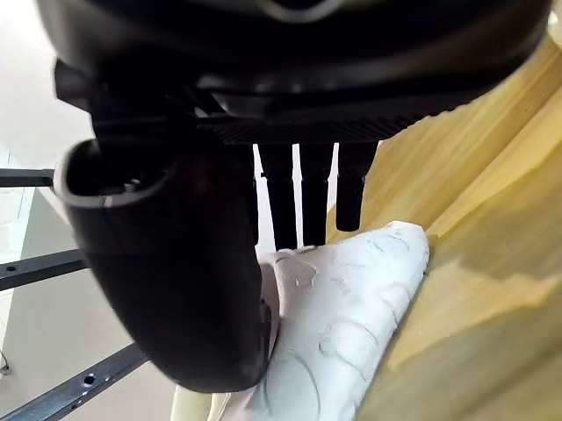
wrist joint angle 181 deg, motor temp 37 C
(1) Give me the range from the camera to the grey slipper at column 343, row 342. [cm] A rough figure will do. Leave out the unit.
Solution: 10
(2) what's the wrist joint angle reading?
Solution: The wrist joint angle is 181 deg.
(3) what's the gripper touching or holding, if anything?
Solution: looks like a pale item with curved surface lines
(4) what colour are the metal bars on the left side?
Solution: The metal bars on the left are black.
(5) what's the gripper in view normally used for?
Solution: grasping and moving objects
